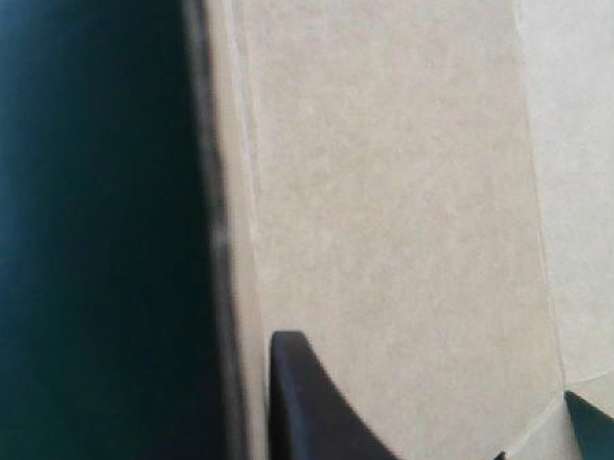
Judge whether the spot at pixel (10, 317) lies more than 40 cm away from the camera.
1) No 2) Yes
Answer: 1) No
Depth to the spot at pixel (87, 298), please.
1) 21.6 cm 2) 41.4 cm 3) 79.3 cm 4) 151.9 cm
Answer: 1) 21.6 cm
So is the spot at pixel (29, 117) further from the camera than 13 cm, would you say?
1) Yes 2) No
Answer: 1) Yes
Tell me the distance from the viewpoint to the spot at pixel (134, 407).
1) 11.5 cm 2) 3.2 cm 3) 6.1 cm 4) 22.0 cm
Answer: 4) 22.0 cm
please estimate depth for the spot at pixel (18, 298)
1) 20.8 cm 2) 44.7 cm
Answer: 1) 20.8 cm
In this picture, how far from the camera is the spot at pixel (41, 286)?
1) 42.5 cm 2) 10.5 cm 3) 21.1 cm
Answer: 3) 21.1 cm
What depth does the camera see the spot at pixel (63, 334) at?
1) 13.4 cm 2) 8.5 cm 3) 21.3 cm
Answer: 3) 21.3 cm
